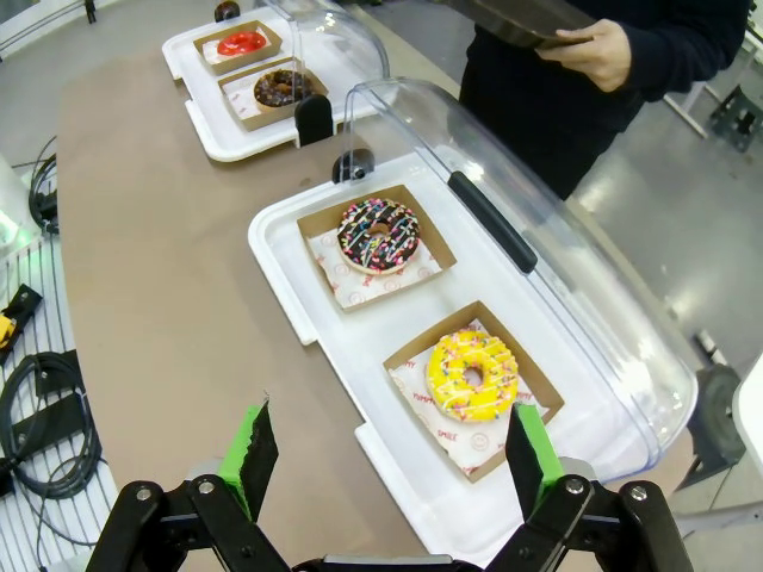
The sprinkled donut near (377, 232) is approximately 3.5 in in width.
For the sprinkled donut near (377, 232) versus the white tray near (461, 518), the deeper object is the sprinkled donut.
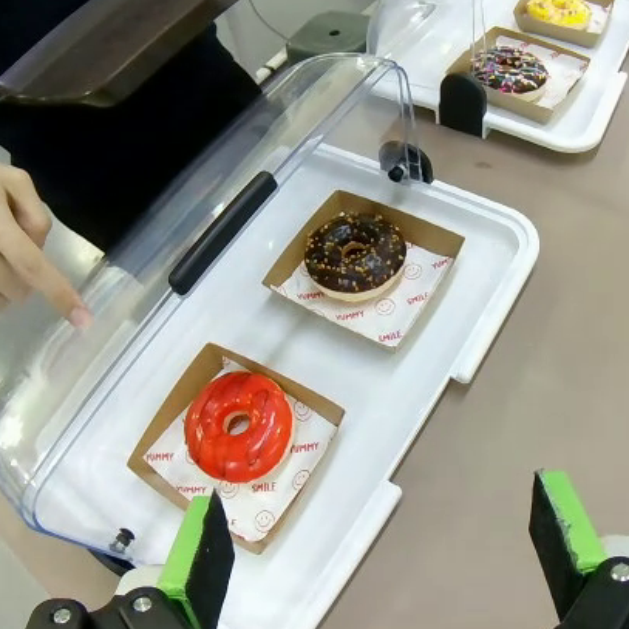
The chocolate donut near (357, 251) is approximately 3.6 in in width.
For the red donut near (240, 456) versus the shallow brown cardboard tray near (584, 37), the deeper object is the shallow brown cardboard tray.
